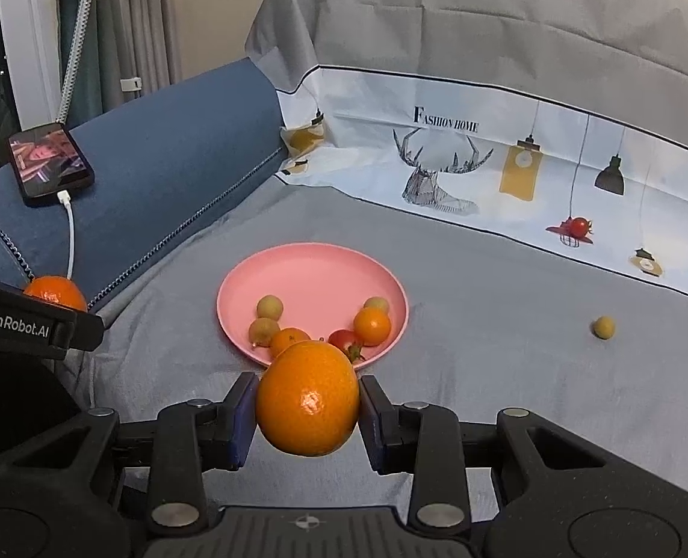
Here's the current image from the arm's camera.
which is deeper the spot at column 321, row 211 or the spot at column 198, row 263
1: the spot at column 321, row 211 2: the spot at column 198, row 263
1: the spot at column 321, row 211
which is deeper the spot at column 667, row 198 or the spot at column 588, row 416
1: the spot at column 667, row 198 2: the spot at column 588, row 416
1: the spot at column 667, row 198
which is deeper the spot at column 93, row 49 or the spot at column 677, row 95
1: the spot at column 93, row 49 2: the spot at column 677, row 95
1: the spot at column 93, row 49
